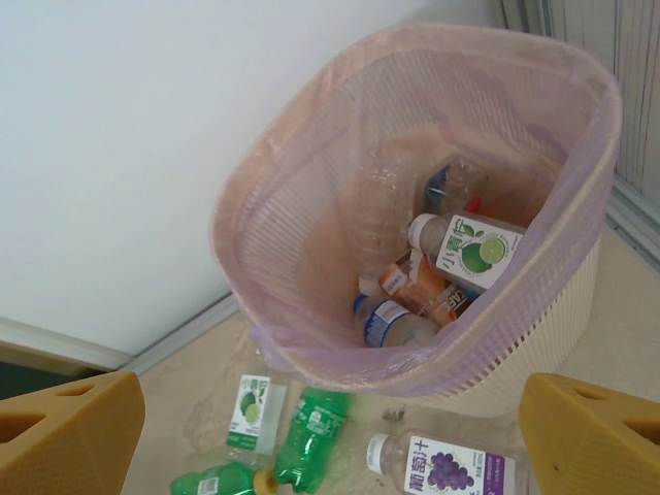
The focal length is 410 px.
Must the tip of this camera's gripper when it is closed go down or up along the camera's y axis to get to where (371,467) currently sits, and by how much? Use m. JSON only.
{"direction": "down", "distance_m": 0.207}

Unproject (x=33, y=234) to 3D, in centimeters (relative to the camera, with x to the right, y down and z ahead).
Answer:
(-43.7, -1.5, 59.8)

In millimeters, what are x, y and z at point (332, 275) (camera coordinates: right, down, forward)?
(6, 35, 457)

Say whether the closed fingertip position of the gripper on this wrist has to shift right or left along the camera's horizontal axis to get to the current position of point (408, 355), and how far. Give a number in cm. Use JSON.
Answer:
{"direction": "right", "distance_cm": 3.6}

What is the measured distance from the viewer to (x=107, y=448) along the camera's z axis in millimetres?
82

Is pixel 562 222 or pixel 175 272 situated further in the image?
pixel 175 272

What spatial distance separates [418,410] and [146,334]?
622 millimetres

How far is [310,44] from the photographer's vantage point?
0.506 meters

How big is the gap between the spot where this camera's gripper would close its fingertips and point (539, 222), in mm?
143

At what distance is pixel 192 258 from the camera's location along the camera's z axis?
72.5cm

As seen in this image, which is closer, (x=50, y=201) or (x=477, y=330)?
(x=477, y=330)

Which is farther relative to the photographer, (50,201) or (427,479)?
(50,201)

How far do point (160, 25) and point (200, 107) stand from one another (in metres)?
0.106

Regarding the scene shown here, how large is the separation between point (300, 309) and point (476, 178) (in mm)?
222

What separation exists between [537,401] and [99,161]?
593 millimetres

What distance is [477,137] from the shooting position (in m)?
0.365

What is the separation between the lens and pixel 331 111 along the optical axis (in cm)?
37.3

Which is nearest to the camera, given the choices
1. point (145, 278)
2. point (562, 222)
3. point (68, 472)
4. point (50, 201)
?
point (68, 472)

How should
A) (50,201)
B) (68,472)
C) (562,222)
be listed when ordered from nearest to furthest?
(68,472) → (562,222) → (50,201)

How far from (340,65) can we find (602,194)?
0.766 ft

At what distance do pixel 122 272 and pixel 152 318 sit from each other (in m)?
0.152

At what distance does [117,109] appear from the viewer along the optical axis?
1.636ft

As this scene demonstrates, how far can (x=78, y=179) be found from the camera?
0.554m

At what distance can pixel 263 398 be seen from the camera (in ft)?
1.781

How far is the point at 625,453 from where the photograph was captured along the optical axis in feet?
0.204

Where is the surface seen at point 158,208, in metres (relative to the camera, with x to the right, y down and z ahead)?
(-0.261, -0.056, 0.625)

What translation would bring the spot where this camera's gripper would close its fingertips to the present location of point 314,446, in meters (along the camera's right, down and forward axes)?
(-0.016, 0.198, 0.373)
